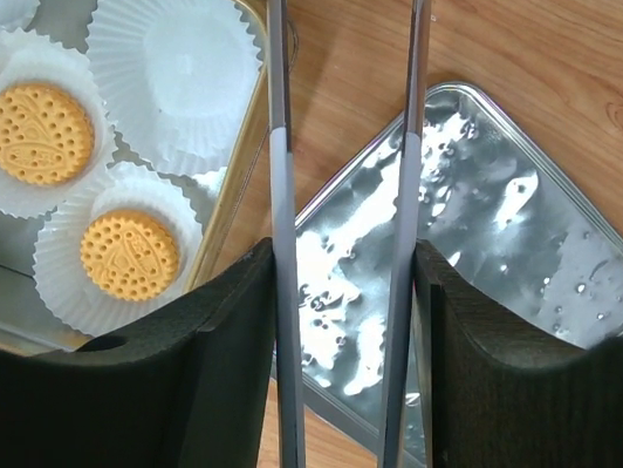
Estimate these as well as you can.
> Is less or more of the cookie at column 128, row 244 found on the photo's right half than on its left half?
less
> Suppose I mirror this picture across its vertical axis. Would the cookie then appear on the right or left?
right
